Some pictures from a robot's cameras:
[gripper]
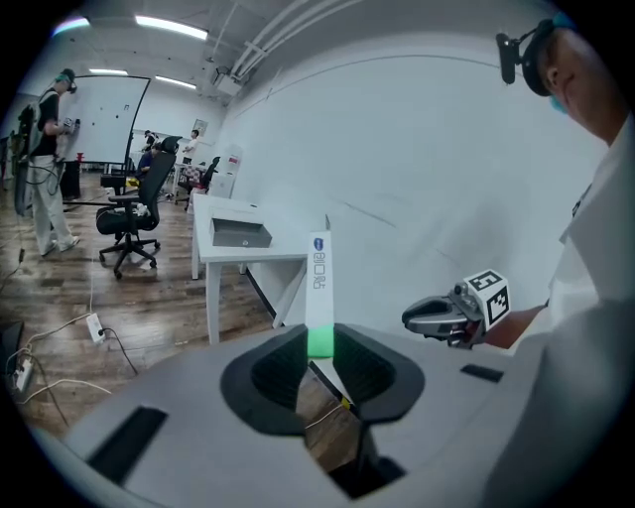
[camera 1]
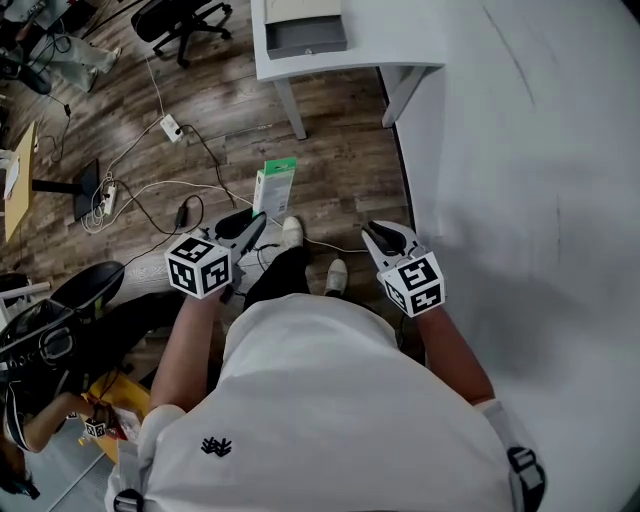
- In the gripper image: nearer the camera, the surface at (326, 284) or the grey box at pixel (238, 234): The surface at (326, 284)
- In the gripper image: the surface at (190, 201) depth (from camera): 81.1in
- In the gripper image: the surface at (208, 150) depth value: 146.9in
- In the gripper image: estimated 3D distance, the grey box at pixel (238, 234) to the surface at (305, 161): 29.3in
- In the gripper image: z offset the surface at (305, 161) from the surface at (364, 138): 11.4in
